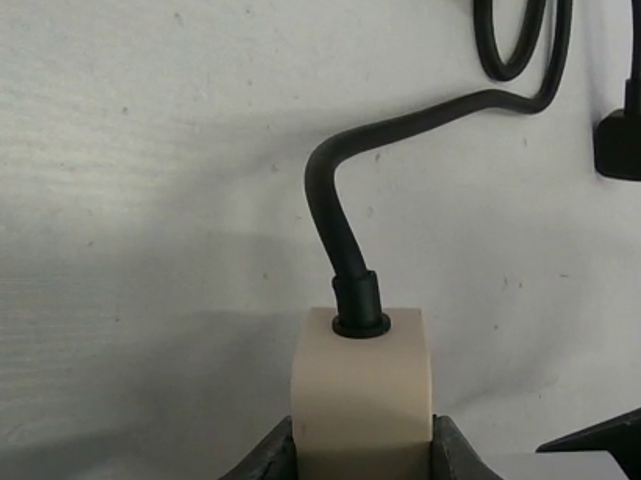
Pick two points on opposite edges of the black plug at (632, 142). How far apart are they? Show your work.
Real size ≈ 5.2 cm
Endpoints: (632, 80), (632, 180)
Size in pixels = 180 - 80 = 100 px
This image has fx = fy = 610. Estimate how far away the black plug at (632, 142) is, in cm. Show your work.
Distance = focal length · real size / size in pixels = 610 · 5.2 / 100 = 31.7 cm
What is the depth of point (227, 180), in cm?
16.1
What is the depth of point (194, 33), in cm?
14.9
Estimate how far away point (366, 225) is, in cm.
20.5
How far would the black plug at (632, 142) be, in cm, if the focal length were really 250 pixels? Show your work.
Distance = focal length · real size / size in pixels = 250 · 5.2 / 100 = 13.0 cm
